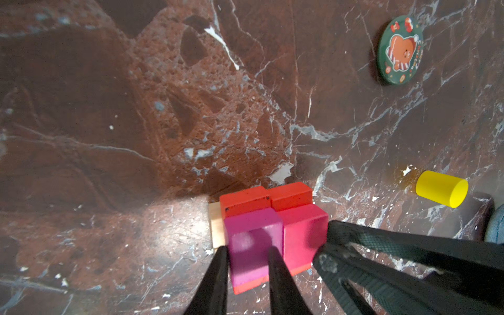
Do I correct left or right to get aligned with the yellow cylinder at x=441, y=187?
right
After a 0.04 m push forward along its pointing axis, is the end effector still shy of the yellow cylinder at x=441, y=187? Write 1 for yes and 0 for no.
1
